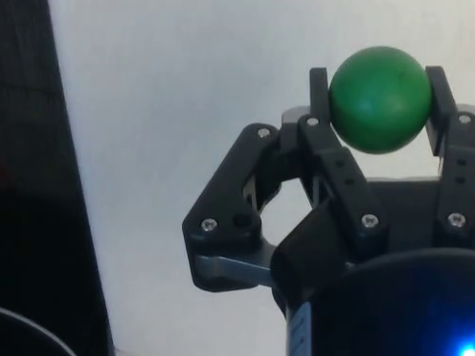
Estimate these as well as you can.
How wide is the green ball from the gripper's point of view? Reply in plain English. The green ball is approximately 1.4 inches in width.
